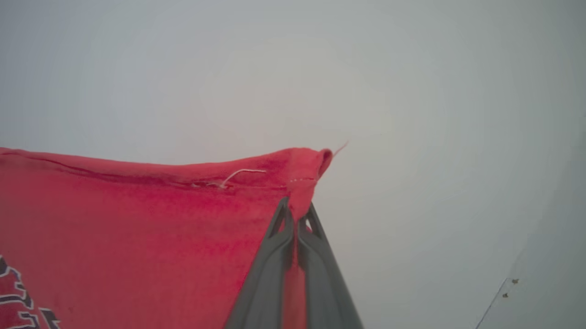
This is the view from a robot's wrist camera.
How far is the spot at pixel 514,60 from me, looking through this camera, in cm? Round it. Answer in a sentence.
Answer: The camera is separated from the spot at pixel 514,60 by 30 centimeters.
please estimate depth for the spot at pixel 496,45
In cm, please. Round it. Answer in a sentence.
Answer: The camera is separated from the spot at pixel 496,45 by 30 centimeters.
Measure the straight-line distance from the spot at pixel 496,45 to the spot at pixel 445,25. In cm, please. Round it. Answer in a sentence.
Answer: From the spot at pixel 496,45 to the spot at pixel 445,25 it is 7 centimeters.
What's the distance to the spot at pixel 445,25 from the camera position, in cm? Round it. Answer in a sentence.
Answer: In camera coordinates, the spot at pixel 445,25 has a depth of 31 centimeters.
